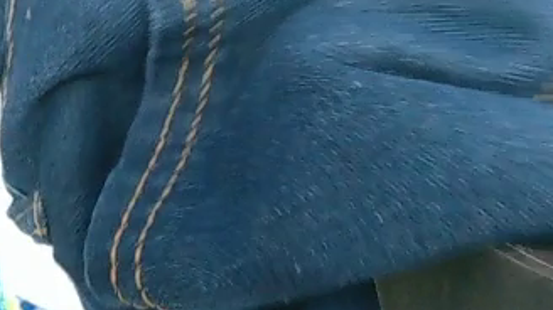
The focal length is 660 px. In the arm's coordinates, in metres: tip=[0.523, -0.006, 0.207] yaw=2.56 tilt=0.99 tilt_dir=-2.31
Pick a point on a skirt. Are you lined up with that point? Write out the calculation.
Skirt: pixel (358, 37)
Going straight down, the gripper lands at: (165, 145)
Gap right in the picture ≈ 0.021 m
Gap up in the picture ≈ 0.017 m
Picture right, in the arm's axes = (cos(yaw), sin(yaw)) = (cos(2.56), sin(2.56)) = (-0.836, 0.549)
Picture up, in the arm's axes = (-sin(yaw), cos(yaw)) = (-0.549, -0.836)
Move = gap right * picture right + gap up * picture up = 0.021 * (-0.836, 0.549) + 0.017 * (-0.549, -0.836) = (-0.027, -0.003) m
New position = tip + move = (0.523, -0.006) + (-0.027, -0.003) = (0.496, -0.009) m
Distance to move = sqrt((-0.027)^2 + (-0.003)^2) = 0.027 m
Lined up (within 0.02 m)? 0.027 >= 0.02, so no
